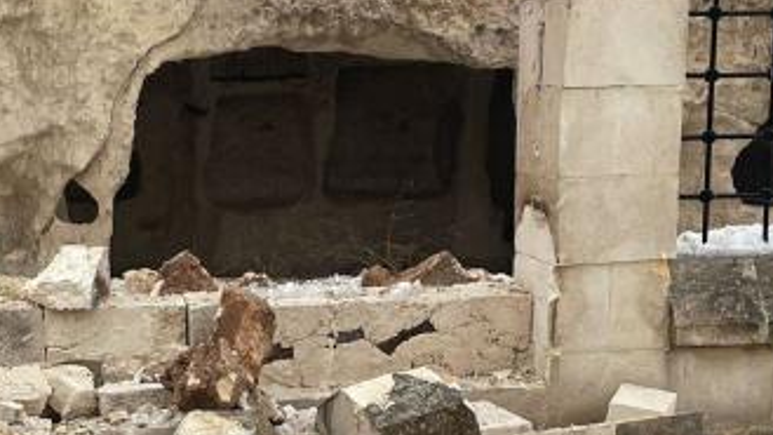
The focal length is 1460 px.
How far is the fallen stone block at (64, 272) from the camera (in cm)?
557.8
